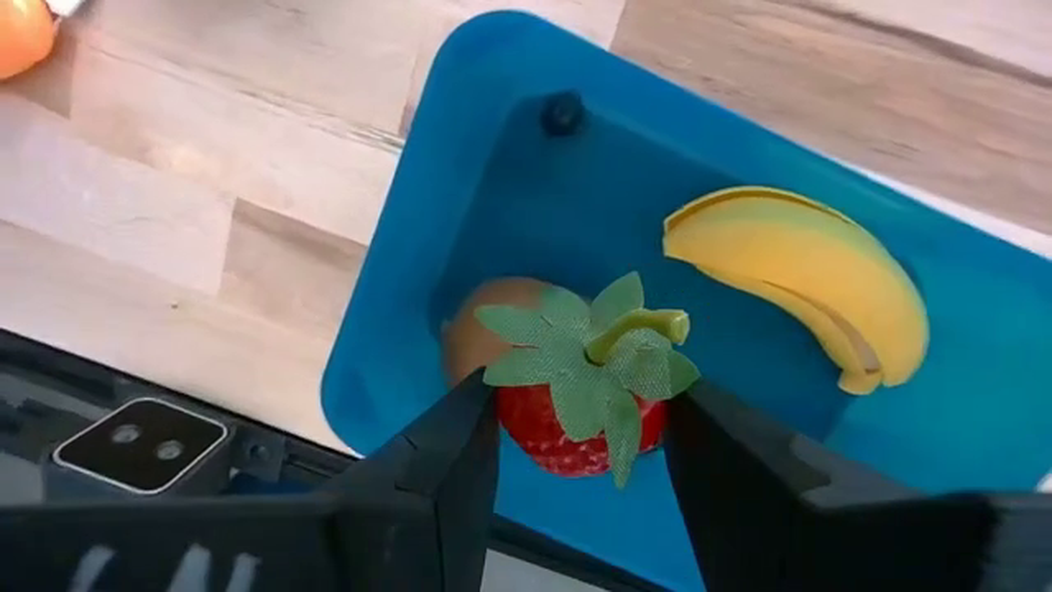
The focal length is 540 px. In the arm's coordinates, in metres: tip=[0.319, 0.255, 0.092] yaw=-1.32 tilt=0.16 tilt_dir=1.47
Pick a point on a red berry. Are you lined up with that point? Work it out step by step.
Red berry: at (576, 459)
Going straight down, the gripper lands at: (588, 386)
Offset right in the picture ≈ -0.001 m
Offset up in the picture ≈ -0.005 m
Picture right, in the arm's axes = (cos(yaw), sin(yaw)) = (cos(-1.32), sin(-1.32)) = (0.248, -0.969)
Picture up, in the arm's axes = (-sin(yaw), cos(yaw)) = (0.969, 0.248)
Move = offset right × picture right + offset up × picture up = -0.001 × (0.248, -0.969) + (-0.005) × (0.969, 0.248) = (-0.005, 0.000) m
Target = tip + move = (0.319, 0.255) + (-0.005, 0.000) = (0.314, 0.255) m
Distance to move = √((-0.005)² + 0.000²) = 0.005 m
Lined up (within 0.02 m)? 0.005 < 0.02, so yes
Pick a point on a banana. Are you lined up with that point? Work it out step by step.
Banana: at (773, 244)
Going straight down, the gripper lands at: (588, 386)
Offset right in the picture ≈ 0.051 m
Offset up in the picture ≈ 0.017 m
Picture right, in the arm's axes = (cos(yaw), sin(yaw)) = (cos(-1.32), sin(-1.32)) = (0.248, -0.969)
Picture up, in the arm's axes = (-sin(yaw), cos(yaw)) = (0.969, 0.248)
Move = offset right × picture right + offset up × picture up = 0.051 × (0.248, -0.969) + 0.017 × (0.969, 0.248) = (0.029, -0.045) m
Target = tip + move = (0.319, 0.255) + (0.029, -0.045) = (0.348, 0.210) m
Distance to move = √(0.029² + (-0.045)²) = 0.054 m
Lined up (within 0.02 m)? 0.054 ≥ 0.02, so no
